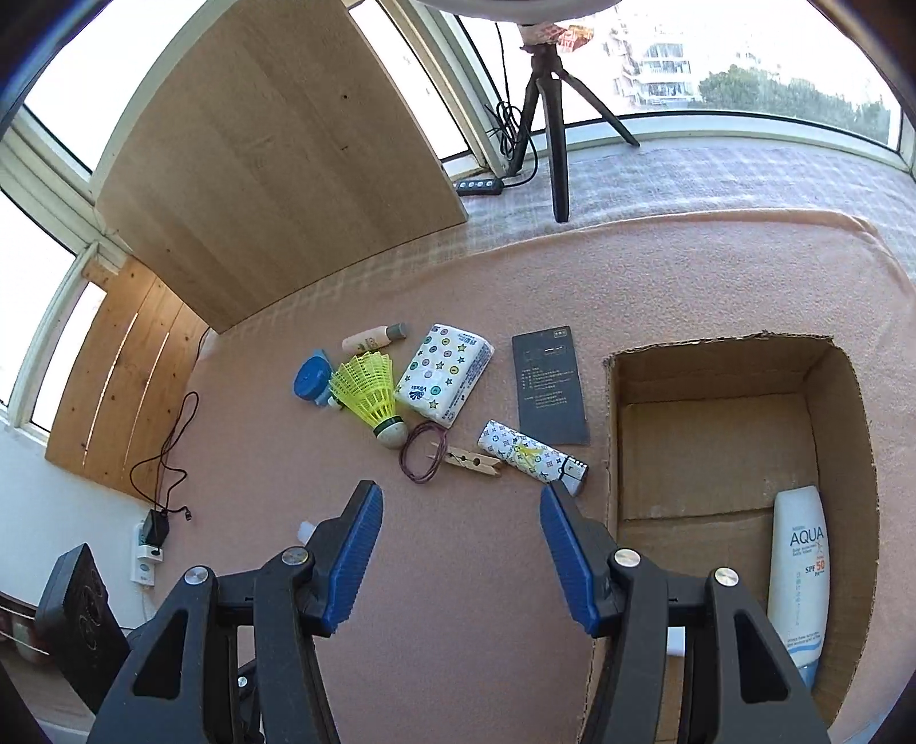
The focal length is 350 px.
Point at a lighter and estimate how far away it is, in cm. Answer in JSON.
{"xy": [533, 456], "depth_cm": 23.5}
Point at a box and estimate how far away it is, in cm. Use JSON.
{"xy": [739, 367], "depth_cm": 16.9}
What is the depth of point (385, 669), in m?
0.220
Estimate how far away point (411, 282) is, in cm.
37.8
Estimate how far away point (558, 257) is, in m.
0.306
